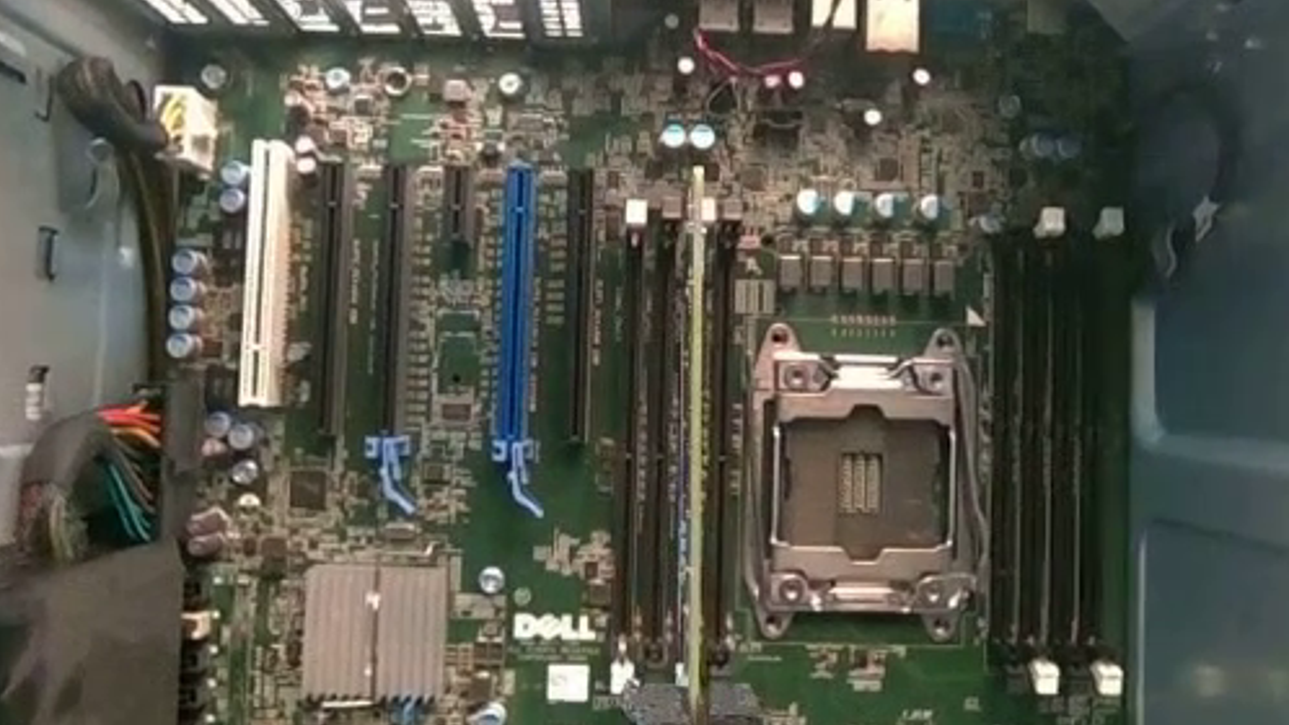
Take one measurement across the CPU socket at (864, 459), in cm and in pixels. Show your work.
True span ≈ 8.4 cm
Edges: (860, 612), (868, 356)
Apparent span = sqrt((868 - 860)^2 + (612 - 356)^2) = 256 px
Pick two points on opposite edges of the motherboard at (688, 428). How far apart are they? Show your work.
True span ≈ 30.5 cm
Edges: (205, 438), (1124, 419)
Apparent span = sqrt((1124 - 205)^2 + (438 - 419)^2) = 919 px
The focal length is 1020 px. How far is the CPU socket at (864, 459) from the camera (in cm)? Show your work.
Depth = focal length * true span / apparent span = 1020 * 8.4 / 256 = 33.5 cm
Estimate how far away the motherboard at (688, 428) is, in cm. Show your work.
Depth = focal length * true span / apparent span = 1020 * 30.5 / 919 = 33.9 cm
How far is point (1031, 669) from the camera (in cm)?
32.4
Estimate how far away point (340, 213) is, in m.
0.33
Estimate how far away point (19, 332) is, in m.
0.27
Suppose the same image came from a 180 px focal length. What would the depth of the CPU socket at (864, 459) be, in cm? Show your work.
Depth = focal length * true span / apparent span = 180 * 8.4 / 256 = 5.9 cm
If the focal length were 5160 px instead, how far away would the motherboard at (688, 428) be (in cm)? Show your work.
Depth = focal length * true span / apparent span = 5160 * 30.5 / 919 = 171.3 cm
